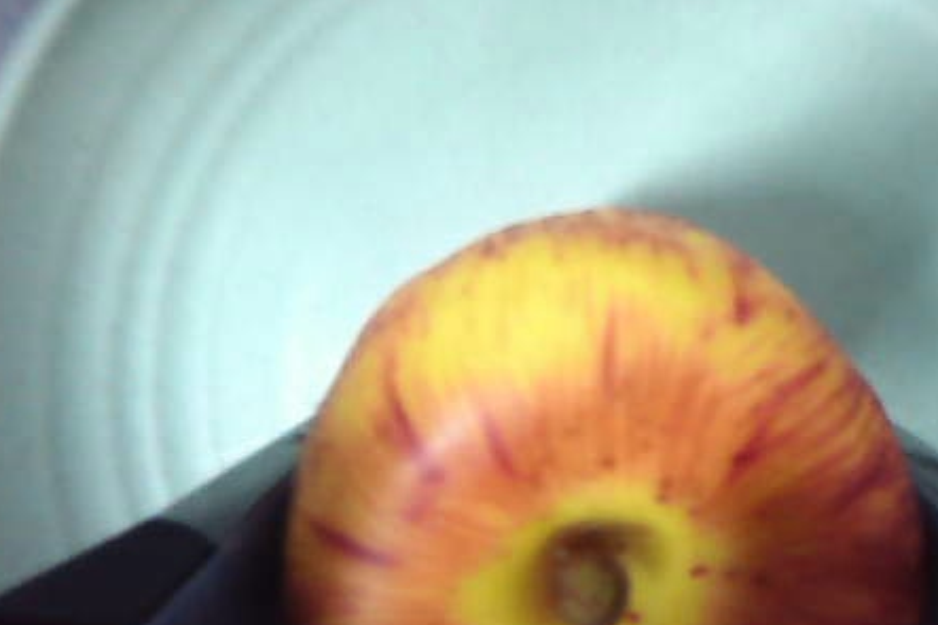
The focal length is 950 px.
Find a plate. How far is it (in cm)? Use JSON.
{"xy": [540, 20], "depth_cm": 15.1}
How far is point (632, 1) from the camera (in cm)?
15.0
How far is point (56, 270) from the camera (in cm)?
14.3
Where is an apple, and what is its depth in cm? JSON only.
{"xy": [602, 465], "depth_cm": 8.3}
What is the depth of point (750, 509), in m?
0.09
